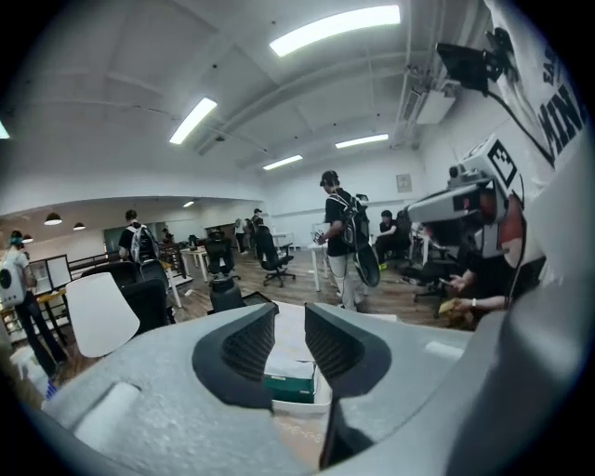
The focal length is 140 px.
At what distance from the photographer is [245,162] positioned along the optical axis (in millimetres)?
4188

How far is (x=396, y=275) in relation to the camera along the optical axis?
2215 mm

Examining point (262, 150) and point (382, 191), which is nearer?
point (262, 150)

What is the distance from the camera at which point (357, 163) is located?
13.118 ft

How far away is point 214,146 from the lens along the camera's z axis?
2.934m

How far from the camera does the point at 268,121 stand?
260.5cm

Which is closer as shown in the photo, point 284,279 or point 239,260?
point 284,279

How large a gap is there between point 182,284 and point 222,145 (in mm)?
3684

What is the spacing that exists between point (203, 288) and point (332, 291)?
255.4cm

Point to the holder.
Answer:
(307, 403)

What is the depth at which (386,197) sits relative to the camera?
154.04 inches

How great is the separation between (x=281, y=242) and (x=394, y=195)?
4.277 m

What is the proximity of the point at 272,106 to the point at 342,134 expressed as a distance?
1.947 meters

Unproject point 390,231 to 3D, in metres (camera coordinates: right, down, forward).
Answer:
(1.887, -0.083, 2.425)

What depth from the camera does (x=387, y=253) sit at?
2.966m

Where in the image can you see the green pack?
(287,387)

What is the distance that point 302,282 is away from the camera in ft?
8.542

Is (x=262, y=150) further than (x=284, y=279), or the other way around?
(x=262, y=150)

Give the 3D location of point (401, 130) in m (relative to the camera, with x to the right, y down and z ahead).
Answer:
(2.758, -2.724, 2.584)
